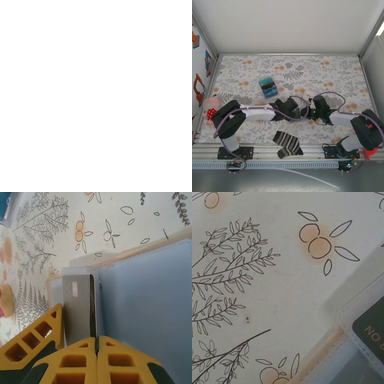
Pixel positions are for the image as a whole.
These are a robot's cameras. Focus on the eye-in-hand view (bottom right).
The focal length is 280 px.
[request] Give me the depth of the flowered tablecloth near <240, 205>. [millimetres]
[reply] 132 millimetres
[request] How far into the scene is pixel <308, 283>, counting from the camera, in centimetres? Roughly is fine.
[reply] 12 centimetres
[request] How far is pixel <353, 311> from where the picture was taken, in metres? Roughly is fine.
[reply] 0.11 metres
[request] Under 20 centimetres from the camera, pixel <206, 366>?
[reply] yes
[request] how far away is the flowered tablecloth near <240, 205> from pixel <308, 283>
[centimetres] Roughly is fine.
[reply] 5 centimetres
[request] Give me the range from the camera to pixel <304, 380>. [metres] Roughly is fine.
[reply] 0.12 metres
